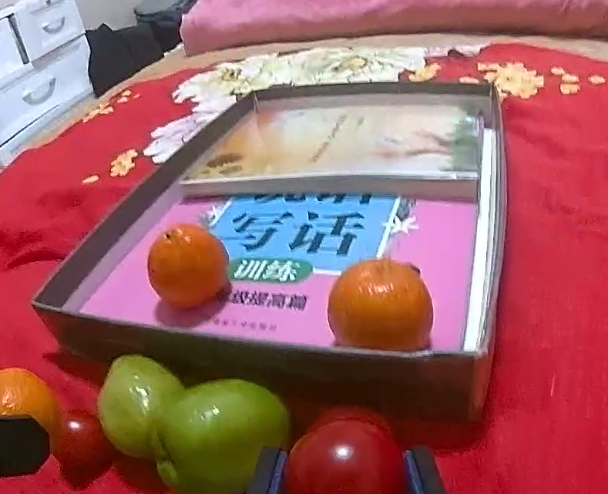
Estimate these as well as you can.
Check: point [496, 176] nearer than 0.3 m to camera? yes
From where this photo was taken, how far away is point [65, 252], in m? approx. 0.356 m
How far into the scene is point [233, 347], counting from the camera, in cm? approx. 17.1 cm
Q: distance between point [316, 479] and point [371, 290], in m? approx. 0.089 m
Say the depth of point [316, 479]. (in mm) approx. 96 mm
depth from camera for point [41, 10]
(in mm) approx. 1274 mm
